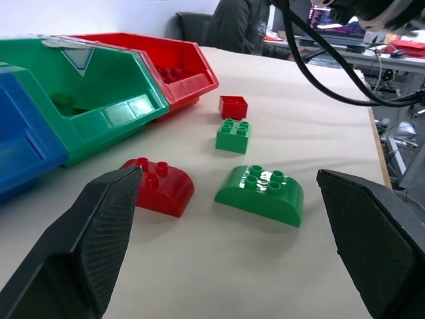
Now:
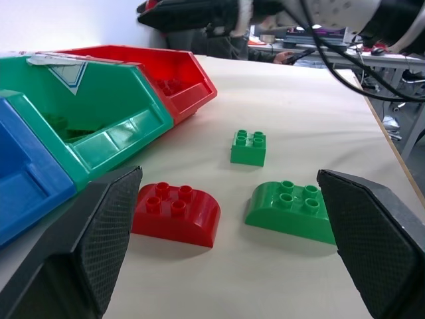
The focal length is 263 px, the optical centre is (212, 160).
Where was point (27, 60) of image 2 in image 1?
[42, 42]
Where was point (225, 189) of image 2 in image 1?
[205, 170]
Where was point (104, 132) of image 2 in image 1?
[100, 111]
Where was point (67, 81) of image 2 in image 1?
[76, 63]
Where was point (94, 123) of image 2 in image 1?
[97, 103]
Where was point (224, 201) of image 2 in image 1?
[200, 180]
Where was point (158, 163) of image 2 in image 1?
[150, 144]
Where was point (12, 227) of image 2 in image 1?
[10, 180]
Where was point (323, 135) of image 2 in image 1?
[312, 131]
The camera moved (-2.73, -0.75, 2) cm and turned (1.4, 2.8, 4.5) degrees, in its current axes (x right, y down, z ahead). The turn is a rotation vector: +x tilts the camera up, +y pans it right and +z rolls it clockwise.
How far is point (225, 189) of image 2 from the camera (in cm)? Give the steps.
In image 1: (205, 170)
Lens distortion: small
Without the rotation = (205, 170) rotated by (-1.4, -2.8, -4.5) degrees = (193, 177)
Parallax in x = 193 − 225 = -32 px
Pixels from centre = 193 − 212 = -19 px
Depth = (focal length × move right − pixels from centre × move ahead) ÷ parallax = (263 × (-2.73) − (-19) × 2) ÷ (-32) = (-717.99 − (-38)) ÷ (-32) = -679.99 ÷ (-32) = 21.2 cm
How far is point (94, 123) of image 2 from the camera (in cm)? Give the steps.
In image 1: (97, 103)
Lens distortion: small
Without the rotation = (97, 103) rotated by (-1.4, -2.8, -4.5) degrees = (78, 118)
Parallax in x = 78 − 94 = -16 px
Pixels from centre = 78 − 212 = -134 px
Depth = (focal length × move right − pixels from centre × move ahead) ÷ parallax = (263 × (-2.73) − (-134) × 2) ÷ (-16) = (-717.99 − (-268)) ÷ (-16) = -449.99 ÷ (-16) = 28.1 cm
